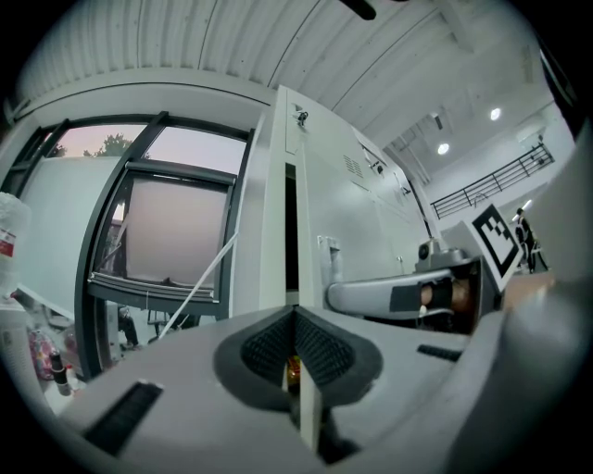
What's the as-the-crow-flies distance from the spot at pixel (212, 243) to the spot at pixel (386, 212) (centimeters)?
91.8 centimetres

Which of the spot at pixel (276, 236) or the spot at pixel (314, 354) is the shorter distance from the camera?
The spot at pixel (314, 354)

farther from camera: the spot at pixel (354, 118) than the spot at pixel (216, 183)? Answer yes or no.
Yes

